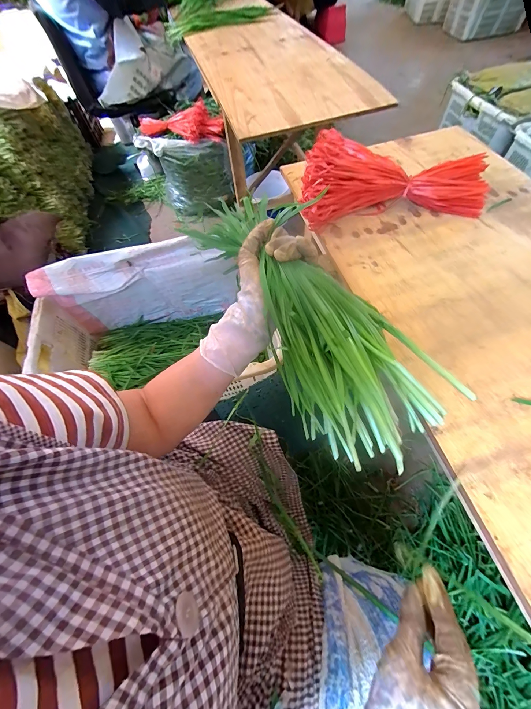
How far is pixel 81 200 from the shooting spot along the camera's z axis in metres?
1.585

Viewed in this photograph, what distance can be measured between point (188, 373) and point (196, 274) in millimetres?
626

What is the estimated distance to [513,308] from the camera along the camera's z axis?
398 mm

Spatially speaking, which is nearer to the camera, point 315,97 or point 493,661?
point 493,661

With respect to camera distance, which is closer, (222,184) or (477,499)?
(477,499)

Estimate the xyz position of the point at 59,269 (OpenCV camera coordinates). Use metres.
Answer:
(-0.600, -0.247, 0.779)

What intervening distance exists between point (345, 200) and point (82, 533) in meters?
0.582

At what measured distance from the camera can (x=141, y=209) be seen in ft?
5.215

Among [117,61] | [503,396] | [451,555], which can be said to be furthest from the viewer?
[117,61]

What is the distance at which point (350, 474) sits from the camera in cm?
85.1

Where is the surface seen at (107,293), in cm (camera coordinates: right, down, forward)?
(-50.3, -19.4, 84.8)

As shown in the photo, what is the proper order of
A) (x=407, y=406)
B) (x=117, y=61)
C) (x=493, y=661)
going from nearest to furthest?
(x=407, y=406), (x=493, y=661), (x=117, y=61)

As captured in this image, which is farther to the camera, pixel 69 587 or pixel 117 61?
pixel 117 61

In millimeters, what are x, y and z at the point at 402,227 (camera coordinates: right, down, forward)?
(257, -237, 500)

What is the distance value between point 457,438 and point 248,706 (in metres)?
0.410

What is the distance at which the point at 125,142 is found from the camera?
2015mm

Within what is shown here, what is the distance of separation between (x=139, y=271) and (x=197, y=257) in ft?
0.607

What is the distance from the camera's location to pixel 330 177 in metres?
0.485

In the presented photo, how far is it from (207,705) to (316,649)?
11.06 inches

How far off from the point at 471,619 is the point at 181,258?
1210 millimetres

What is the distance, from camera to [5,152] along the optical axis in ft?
3.813

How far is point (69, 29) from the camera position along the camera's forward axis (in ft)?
4.026

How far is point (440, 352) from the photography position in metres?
0.368
